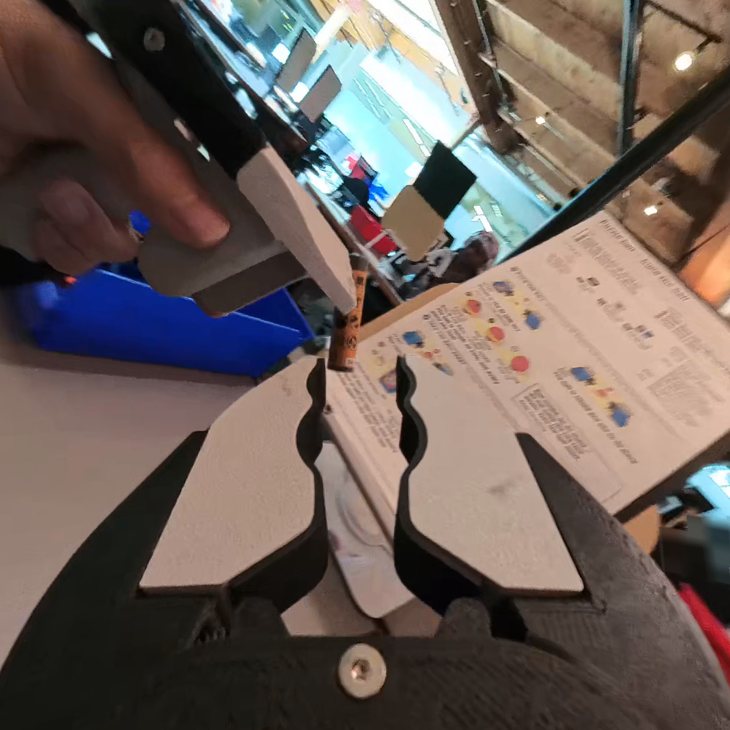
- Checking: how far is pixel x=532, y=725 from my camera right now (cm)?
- 4.3cm
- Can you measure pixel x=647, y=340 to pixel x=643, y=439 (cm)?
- 11.9cm
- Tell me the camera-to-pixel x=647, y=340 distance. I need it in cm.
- 45.6cm
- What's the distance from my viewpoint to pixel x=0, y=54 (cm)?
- 11.9cm
